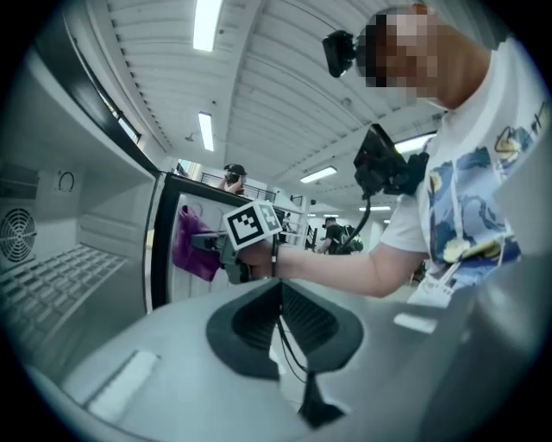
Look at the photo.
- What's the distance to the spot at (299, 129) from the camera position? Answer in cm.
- 191.2 cm
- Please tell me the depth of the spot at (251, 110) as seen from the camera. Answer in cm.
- 163.8 cm
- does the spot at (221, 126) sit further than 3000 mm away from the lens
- No
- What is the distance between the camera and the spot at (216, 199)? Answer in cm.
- 31.9 cm
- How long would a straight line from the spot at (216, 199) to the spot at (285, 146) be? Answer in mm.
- 2553 mm
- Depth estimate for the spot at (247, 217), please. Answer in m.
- 0.203 m
